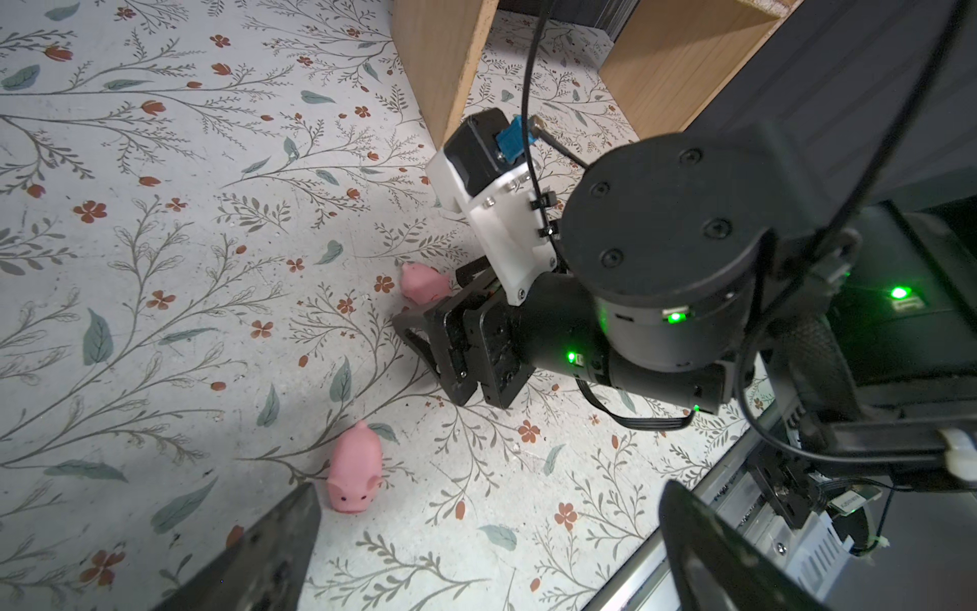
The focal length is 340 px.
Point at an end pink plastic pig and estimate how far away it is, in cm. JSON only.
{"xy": [354, 480], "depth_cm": 20.4}
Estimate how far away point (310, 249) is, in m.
0.282
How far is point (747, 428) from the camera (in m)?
0.382
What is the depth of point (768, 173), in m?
0.101
